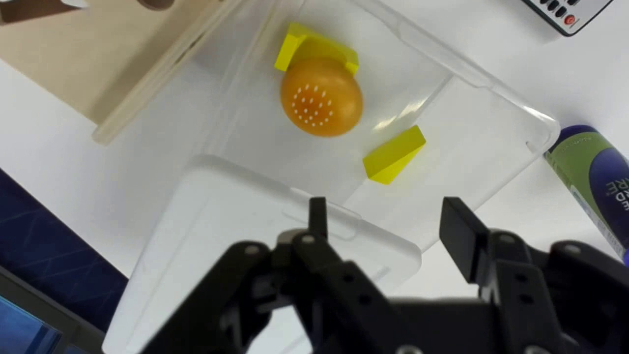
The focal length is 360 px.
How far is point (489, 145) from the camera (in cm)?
37.1
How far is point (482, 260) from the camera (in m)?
0.128
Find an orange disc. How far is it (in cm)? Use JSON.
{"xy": [322, 96], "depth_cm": 29.2}
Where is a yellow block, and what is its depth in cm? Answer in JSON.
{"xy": [387, 160], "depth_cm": 36.5}
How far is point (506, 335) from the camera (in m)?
0.075
